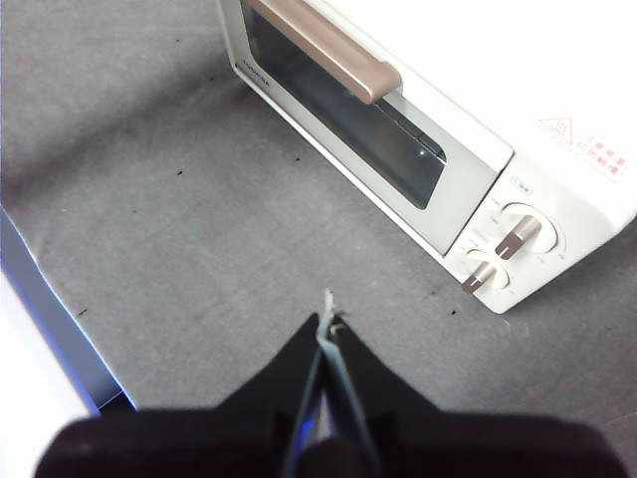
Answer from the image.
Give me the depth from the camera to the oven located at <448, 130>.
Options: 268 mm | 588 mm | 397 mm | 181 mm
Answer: 268 mm
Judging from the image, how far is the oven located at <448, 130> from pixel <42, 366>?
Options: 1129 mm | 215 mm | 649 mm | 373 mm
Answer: 373 mm
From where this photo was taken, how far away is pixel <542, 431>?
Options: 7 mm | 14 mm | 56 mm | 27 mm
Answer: 56 mm
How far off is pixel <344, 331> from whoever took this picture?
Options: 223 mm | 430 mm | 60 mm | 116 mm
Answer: 116 mm
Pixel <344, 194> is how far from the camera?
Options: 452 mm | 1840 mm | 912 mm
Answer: 452 mm
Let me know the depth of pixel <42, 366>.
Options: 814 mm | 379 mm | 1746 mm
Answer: 379 mm
